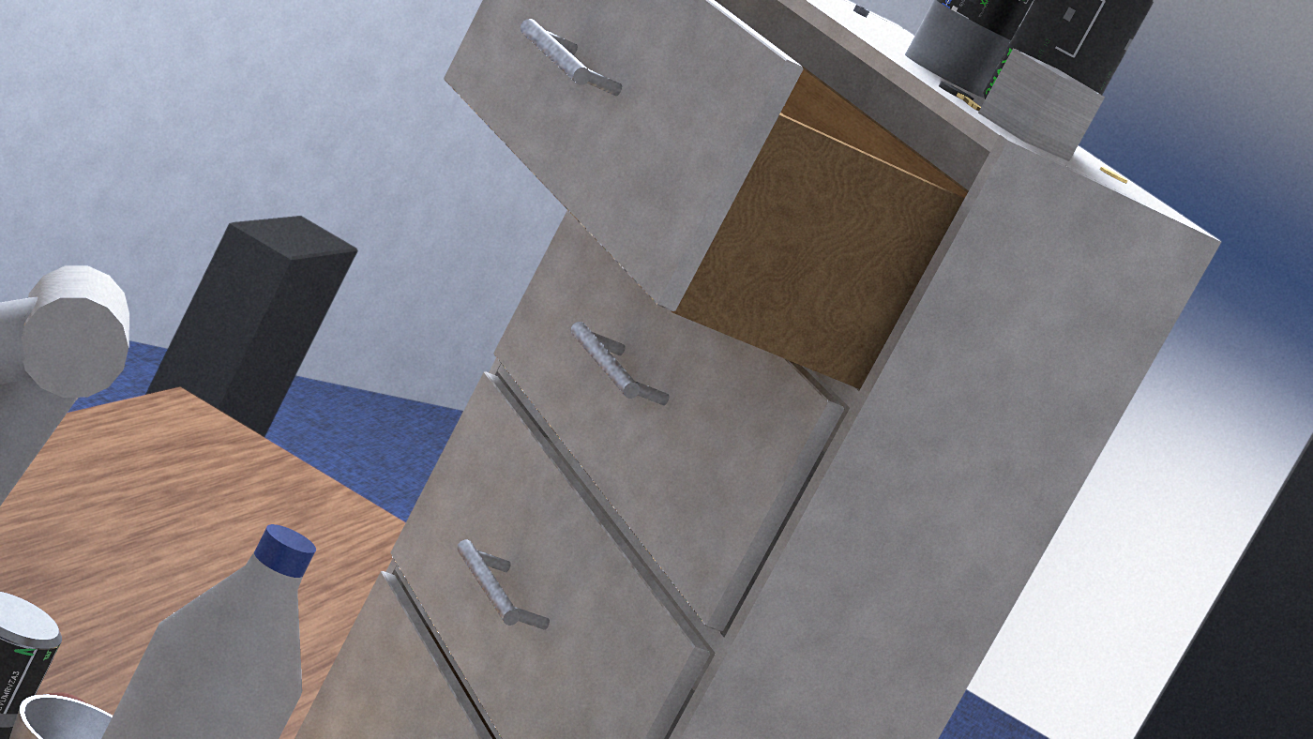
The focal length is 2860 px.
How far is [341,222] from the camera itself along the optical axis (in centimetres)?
584.4

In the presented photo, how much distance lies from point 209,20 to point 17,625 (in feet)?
12.168

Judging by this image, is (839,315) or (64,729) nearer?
(839,315)

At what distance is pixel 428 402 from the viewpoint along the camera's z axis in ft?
20.608

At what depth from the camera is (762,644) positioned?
1670 mm

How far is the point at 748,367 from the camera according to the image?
1.728m

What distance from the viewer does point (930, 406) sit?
5.402ft

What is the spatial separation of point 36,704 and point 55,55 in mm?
3599

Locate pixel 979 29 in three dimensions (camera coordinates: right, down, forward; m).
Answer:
(0.202, -0.213, 1.790)

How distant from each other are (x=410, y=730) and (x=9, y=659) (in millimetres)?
303

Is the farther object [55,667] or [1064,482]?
[55,667]

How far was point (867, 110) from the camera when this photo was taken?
2058 mm

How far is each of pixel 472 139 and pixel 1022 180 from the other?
4.417 metres

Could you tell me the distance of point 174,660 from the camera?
154.8 centimetres

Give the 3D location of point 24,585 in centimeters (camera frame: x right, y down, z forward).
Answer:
(-48.0, 16.4, 217.3)

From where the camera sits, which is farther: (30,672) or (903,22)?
(903,22)

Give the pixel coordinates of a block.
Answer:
[1041, 105]

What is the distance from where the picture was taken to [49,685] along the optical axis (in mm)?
2029
